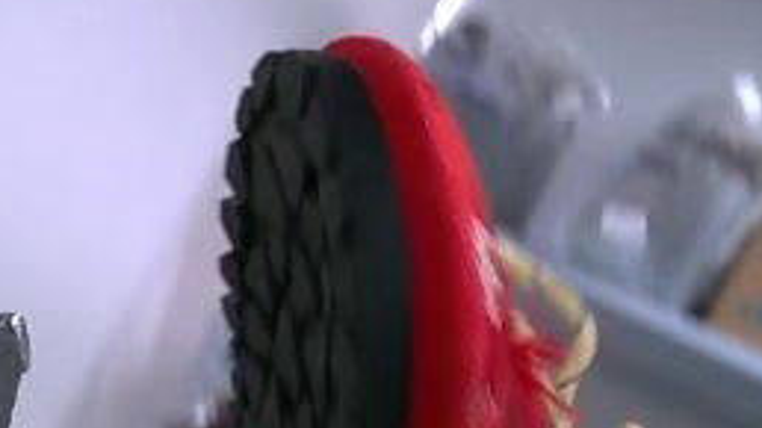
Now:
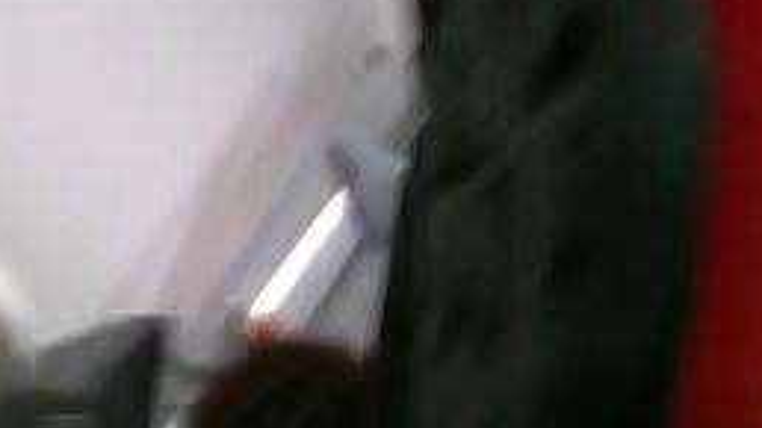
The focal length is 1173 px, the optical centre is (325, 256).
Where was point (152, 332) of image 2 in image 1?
on the gripper
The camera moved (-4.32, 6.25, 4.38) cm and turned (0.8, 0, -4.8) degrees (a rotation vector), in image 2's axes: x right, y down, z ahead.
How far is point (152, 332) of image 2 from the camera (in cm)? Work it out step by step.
In image 1: it moves with the camera, so can't triangulate
Depth by eye ≈ 9.1 cm
